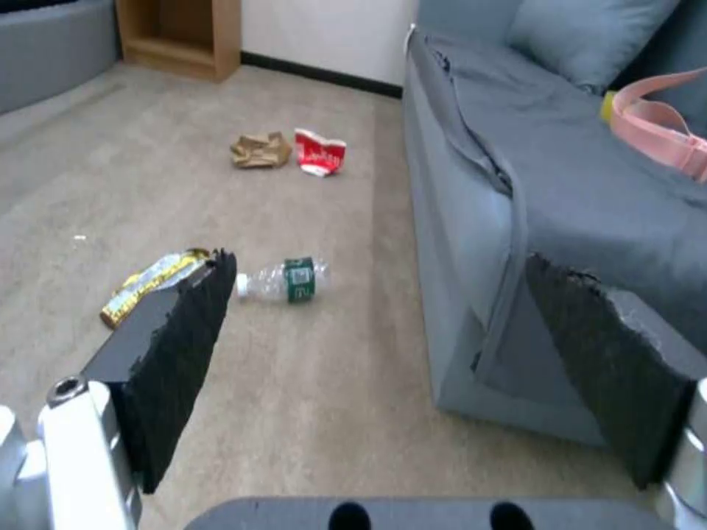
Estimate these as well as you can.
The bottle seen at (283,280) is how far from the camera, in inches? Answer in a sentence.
The photo places the bottle seen at (283,280) at a depth of 27.9 inches.
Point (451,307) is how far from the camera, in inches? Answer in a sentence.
The photo places point (451,307) at a depth of 22.6 inches.
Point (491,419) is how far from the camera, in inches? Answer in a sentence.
The photo places point (491,419) at a depth of 24.3 inches.
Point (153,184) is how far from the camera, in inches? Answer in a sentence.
The photo places point (153,184) at a depth of 36.6 inches.
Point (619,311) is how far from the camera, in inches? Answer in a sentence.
The photo places point (619,311) at a depth of 3.4 inches.
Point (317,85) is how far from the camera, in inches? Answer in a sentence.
The photo places point (317,85) at a depth of 69.6 inches.
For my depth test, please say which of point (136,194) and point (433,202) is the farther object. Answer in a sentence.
Out of point (136,194) and point (433,202), the one further from the camera is point (136,194).
